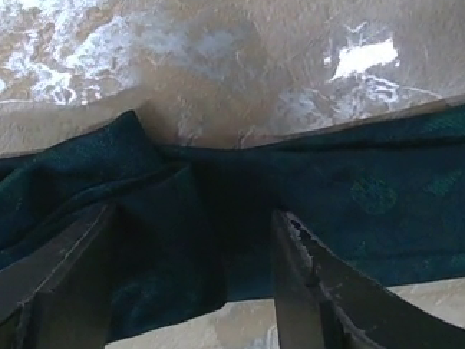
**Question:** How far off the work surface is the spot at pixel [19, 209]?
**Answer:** 2.2 centimeters.

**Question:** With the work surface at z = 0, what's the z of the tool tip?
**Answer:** 1.5 centimeters.

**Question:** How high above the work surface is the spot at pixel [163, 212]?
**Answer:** 1.6 centimeters.

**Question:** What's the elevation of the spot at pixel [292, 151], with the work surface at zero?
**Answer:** 0.0 centimeters.

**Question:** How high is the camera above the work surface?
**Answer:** 14.4 centimeters.

